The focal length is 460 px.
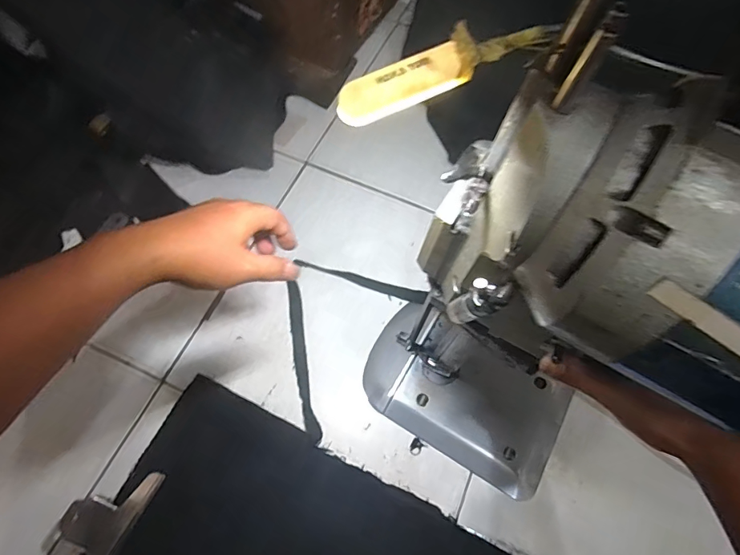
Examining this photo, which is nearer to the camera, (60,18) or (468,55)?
(468,55)

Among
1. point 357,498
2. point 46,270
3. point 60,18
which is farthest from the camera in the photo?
point 60,18

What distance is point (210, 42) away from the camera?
1.862 ft

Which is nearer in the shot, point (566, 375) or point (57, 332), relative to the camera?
point (57, 332)

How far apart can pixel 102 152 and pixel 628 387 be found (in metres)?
0.727

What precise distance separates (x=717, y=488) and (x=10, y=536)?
66.5 cm

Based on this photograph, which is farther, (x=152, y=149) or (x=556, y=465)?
(x=152, y=149)

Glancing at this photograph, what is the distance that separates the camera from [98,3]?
1.941 ft

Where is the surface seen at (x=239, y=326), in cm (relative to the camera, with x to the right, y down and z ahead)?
(-17.9, 6.6, 61.8)

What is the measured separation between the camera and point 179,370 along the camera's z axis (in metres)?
0.590

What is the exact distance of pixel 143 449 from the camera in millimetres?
532

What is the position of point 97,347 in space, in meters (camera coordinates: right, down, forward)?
(-0.356, 0.092, 0.587)

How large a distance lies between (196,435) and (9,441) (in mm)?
219

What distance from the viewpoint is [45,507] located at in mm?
509

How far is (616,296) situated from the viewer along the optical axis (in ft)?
0.702

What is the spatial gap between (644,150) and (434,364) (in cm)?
43.0

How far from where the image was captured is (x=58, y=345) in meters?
0.267

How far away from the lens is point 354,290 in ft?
2.141

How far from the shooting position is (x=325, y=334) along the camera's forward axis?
24.32 inches

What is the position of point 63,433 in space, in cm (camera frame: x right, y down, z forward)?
(-37.1, 18.9, 54.4)

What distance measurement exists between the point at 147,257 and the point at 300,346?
13.14 inches

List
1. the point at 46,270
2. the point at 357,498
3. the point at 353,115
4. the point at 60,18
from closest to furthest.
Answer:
the point at 353,115 → the point at 46,270 → the point at 357,498 → the point at 60,18

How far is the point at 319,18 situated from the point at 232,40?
0.173 meters
